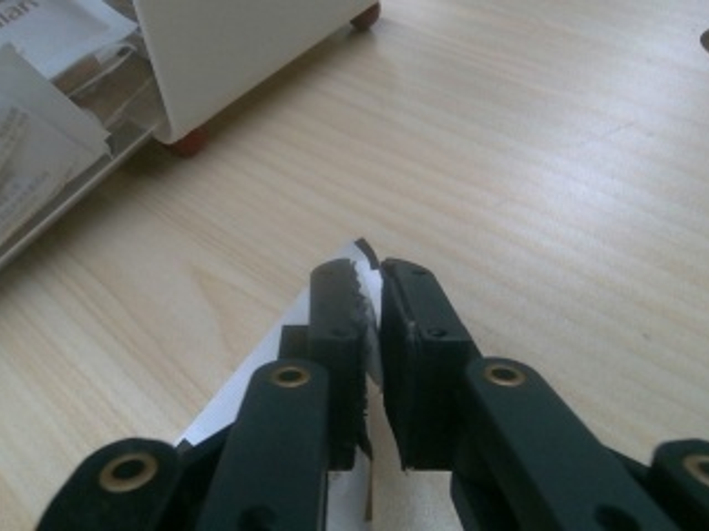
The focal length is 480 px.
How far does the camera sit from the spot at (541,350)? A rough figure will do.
13cm.

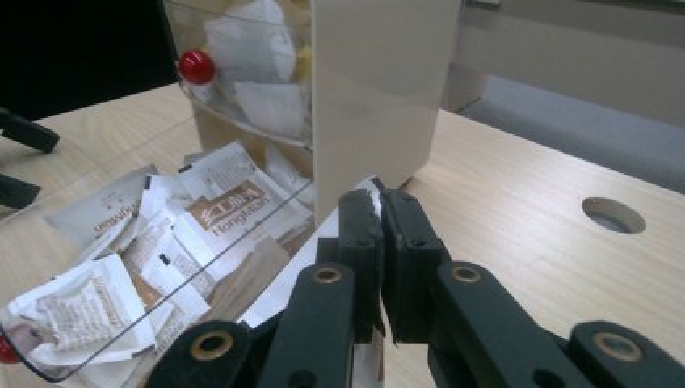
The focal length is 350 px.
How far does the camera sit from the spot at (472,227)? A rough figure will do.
29cm.

